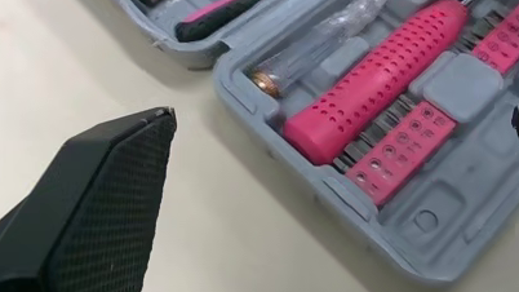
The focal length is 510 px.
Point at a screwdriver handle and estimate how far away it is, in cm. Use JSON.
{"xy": [327, 124], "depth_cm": 18.7}
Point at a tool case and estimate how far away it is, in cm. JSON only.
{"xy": [433, 228], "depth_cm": 17.8}
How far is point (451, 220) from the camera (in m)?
0.180
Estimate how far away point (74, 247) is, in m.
0.062
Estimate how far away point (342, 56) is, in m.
0.219
